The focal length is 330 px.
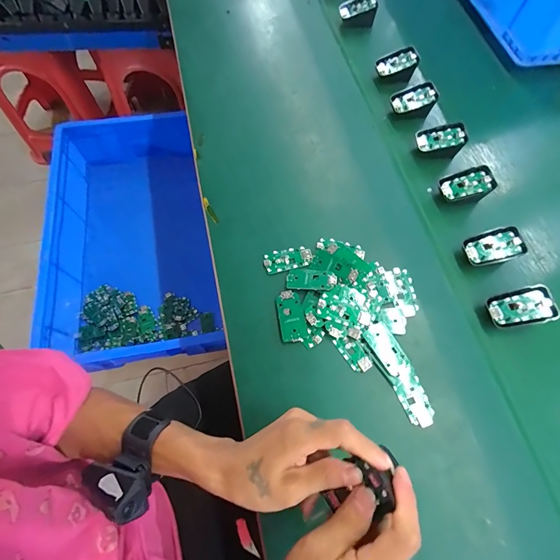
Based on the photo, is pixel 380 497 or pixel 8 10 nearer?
pixel 380 497

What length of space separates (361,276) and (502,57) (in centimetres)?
57.8

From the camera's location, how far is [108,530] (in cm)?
35.3

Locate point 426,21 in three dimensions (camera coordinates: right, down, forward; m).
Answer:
(0.365, -0.644, 0.818)

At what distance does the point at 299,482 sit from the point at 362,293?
23.1 cm

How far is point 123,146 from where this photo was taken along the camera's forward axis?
0.95 metres

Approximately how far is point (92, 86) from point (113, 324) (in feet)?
4.37

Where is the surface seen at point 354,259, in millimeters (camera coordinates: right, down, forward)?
(99, -28, 435)

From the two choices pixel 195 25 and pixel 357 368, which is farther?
pixel 195 25

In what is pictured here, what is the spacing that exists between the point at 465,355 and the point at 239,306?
28.9cm

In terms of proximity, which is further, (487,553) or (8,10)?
(8,10)

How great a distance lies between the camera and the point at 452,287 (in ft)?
1.47

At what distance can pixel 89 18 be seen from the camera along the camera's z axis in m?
1.00

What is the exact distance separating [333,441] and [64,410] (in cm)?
26.2

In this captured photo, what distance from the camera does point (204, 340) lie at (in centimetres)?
66.1

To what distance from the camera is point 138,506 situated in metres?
0.28

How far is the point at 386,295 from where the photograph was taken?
41.8 centimetres

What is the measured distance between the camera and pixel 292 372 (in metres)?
0.40

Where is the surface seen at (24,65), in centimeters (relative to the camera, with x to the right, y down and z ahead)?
(-86.8, -72.8, 111.5)

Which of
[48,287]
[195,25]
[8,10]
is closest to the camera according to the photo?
[195,25]

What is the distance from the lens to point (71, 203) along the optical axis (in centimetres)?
87.8

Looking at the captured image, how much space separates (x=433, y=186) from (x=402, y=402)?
12.99 inches

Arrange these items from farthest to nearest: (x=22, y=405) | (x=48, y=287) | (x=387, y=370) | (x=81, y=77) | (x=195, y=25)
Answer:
(x=81, y=77)
(x=48, y=287)
(x=195, y=25)
(x=387, y=370)
(x=22, y=405)
